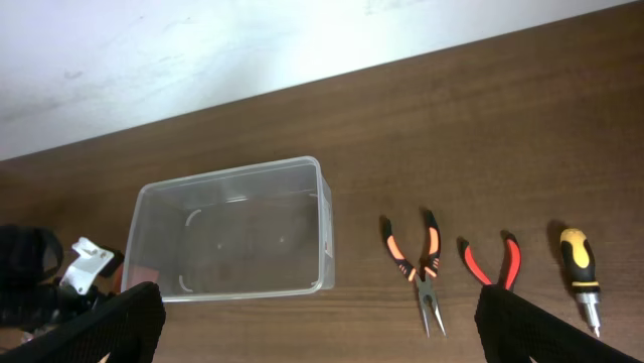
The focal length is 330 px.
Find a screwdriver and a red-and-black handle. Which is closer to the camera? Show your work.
Screwdriver: at (576, 246), depth: about 38.5 cm
Red-and-black handle: at (408, 270), depth: about 44.6 cm
Depths: 38.5 < 44.6
Answer: screwdriver
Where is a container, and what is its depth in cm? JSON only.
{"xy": [231, 240], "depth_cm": 56.5}
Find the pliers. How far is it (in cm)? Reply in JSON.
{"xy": [428, 262], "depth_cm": 44.5}
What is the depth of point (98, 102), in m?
0.674
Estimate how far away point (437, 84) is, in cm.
55.5
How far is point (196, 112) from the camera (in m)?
0.711
